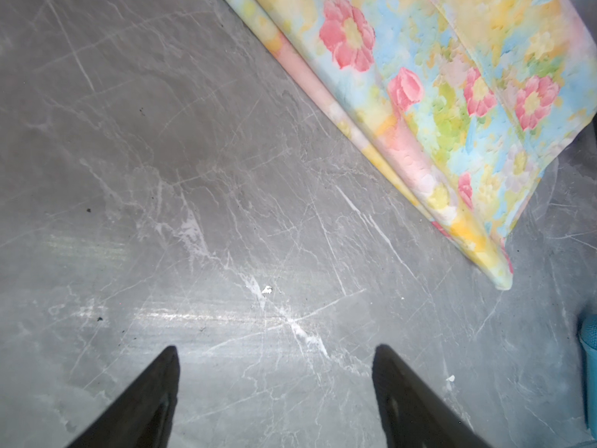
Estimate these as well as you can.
Shift needed to aim at the cloth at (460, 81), excluding any forward motion? (in cm) Round it. -> right by 16, then up by 8
How far ahead of the fingertips, along the approach axis, is the cloth? (in cm) Round it. -> 19
